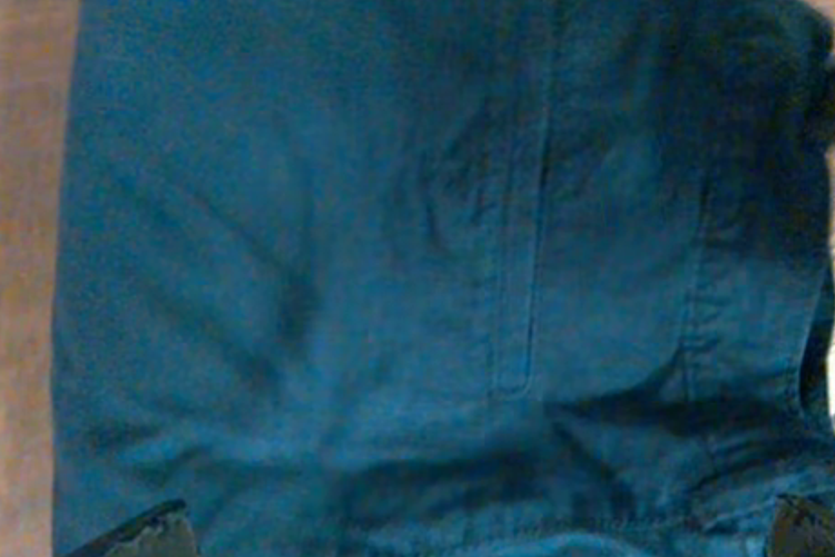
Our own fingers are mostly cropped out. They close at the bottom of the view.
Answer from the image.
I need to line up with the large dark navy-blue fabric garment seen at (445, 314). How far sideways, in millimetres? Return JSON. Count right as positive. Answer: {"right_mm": -14}
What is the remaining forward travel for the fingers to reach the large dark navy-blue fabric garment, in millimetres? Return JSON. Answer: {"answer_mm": 119}
